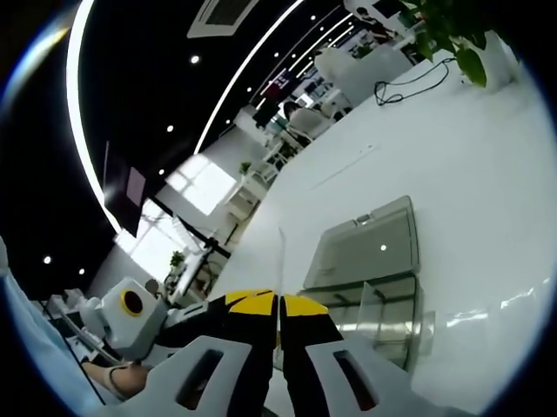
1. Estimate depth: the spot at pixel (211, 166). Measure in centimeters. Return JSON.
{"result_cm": 528.6}
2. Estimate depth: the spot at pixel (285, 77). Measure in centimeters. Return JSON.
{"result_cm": 210.4}
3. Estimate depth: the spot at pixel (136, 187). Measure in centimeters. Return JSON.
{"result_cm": 67.7}
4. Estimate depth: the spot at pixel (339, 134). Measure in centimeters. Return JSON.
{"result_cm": 74.6}
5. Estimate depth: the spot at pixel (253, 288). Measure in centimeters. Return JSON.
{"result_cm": 44.3}
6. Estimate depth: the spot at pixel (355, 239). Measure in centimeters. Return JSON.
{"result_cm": 24.8}
